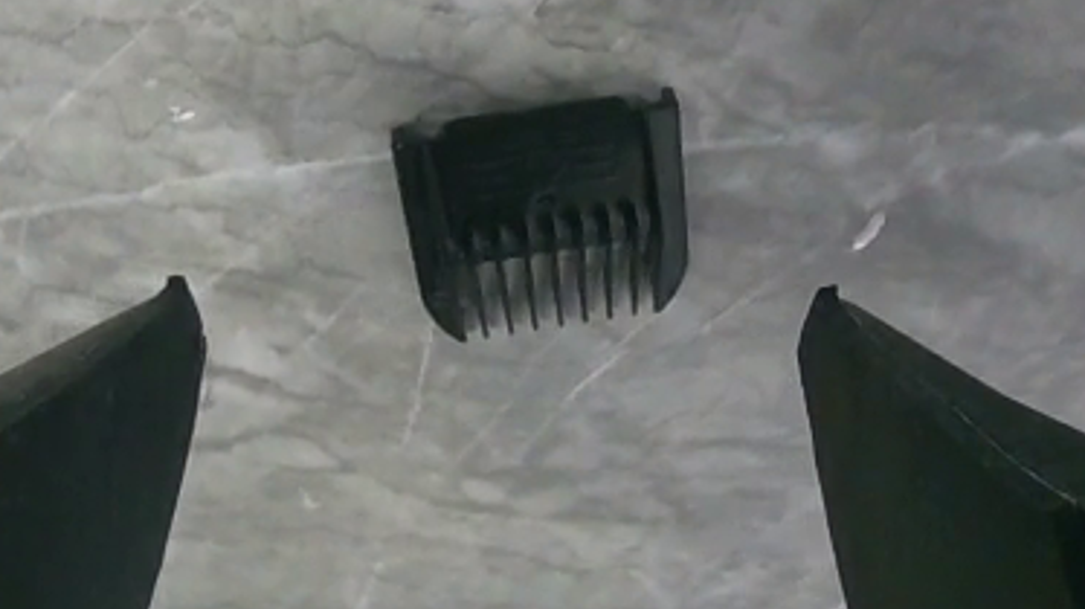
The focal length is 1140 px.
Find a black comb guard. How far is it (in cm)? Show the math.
Location: (543, 213)
Endpoints: (410, 235), (683, 197)
Apparent size = sqrt((683 - 410)^2 + (235 - 197)^2) = 276 px
Actual size: about 4.9 cm
Depth = focal length * actual size / apparent size = 1140 * 4.9 / 276 = 20.2 cm
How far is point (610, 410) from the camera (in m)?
0.233
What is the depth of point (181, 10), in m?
0.188
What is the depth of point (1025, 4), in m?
0.202
